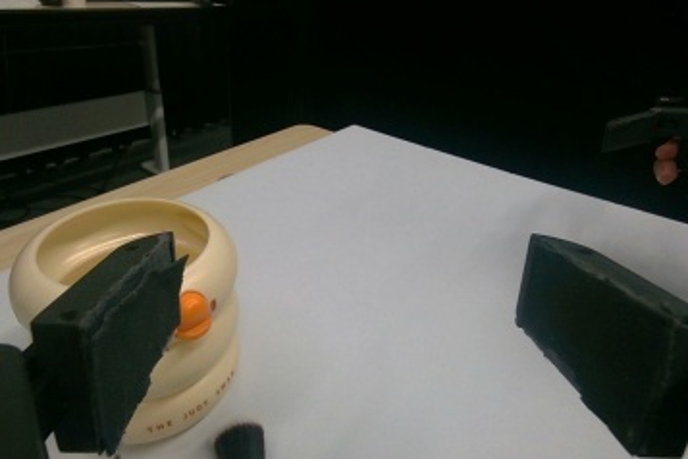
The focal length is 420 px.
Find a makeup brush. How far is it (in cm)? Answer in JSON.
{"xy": [239, 442], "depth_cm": 20.7}
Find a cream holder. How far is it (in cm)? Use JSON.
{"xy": [60, 253], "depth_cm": 21.9}
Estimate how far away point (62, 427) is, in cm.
6.1
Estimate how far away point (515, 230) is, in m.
0.443
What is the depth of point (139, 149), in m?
2.241
